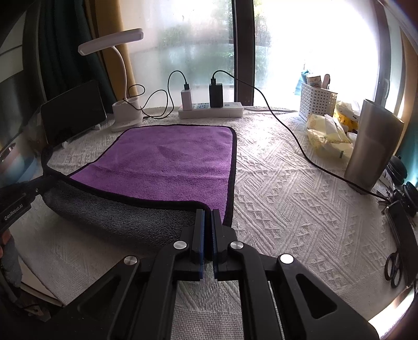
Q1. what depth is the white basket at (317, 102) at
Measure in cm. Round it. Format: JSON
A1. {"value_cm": 35}

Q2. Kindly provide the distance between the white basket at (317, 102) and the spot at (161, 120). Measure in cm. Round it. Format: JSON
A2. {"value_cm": 47}

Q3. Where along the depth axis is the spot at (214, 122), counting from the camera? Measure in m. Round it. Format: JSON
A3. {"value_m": 0.42}

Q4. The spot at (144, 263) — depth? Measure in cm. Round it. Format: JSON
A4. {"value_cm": 7}

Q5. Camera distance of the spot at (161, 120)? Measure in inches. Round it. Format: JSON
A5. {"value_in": 18}

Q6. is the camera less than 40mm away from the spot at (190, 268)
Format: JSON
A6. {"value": false}

